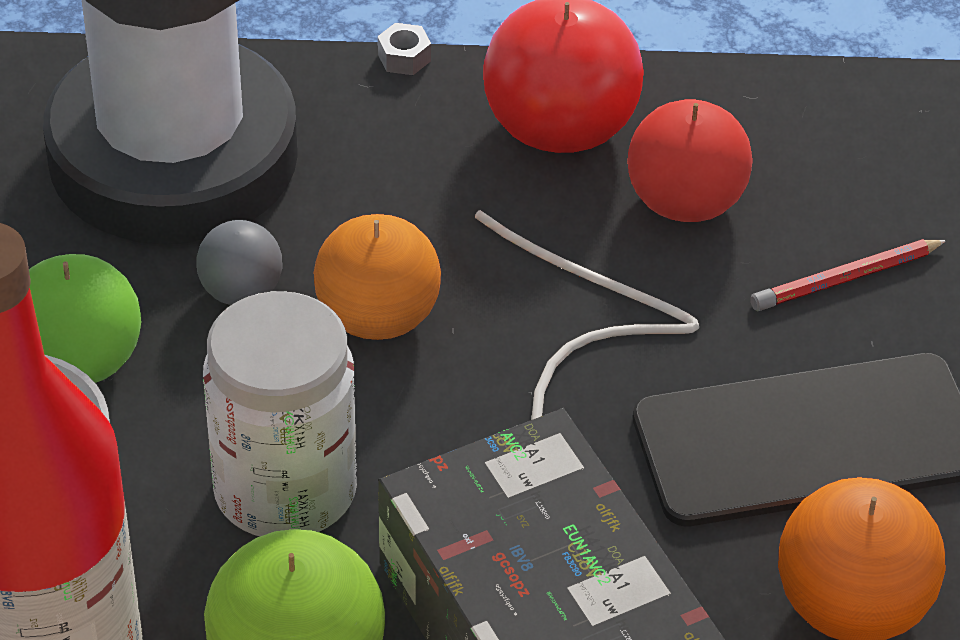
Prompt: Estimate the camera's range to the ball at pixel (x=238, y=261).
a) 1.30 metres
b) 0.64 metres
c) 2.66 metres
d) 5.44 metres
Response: a

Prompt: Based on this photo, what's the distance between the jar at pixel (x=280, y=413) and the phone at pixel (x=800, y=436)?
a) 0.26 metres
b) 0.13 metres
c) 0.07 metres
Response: a

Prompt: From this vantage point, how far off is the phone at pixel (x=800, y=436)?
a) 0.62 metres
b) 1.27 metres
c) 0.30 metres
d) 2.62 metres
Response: b

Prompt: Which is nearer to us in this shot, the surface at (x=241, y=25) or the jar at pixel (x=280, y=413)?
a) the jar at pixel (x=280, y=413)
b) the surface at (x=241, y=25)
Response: a

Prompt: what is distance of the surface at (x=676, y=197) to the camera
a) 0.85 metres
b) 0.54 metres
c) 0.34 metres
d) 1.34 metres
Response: d

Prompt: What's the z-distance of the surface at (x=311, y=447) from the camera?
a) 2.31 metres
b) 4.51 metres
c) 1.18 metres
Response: c

